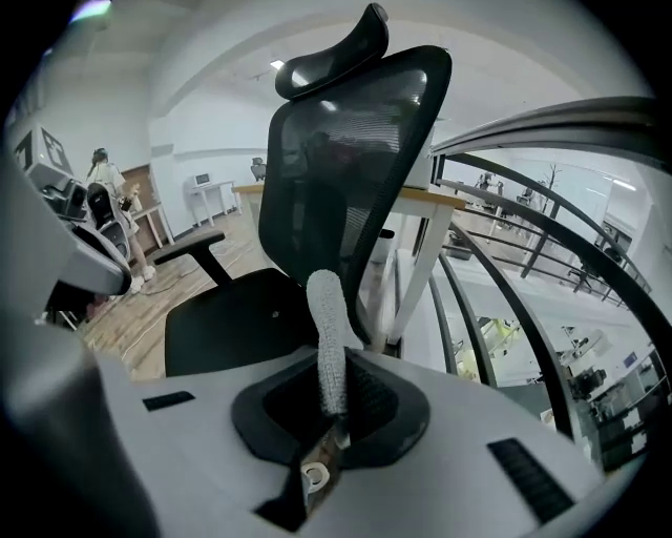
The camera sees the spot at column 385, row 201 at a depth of 20 centimeters.
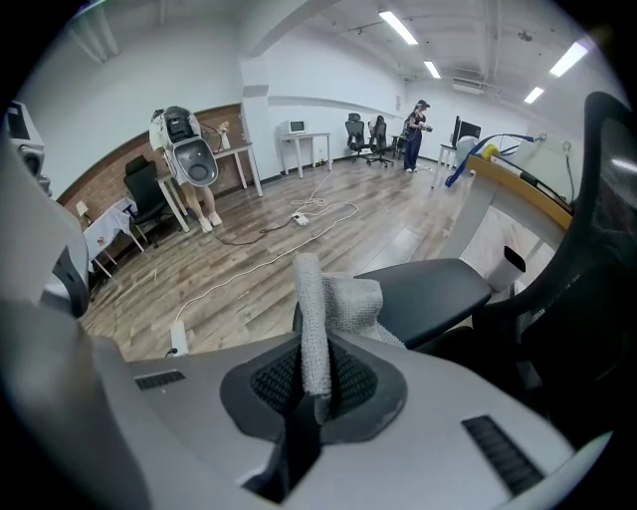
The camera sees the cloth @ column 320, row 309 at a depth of 10 centimeters.
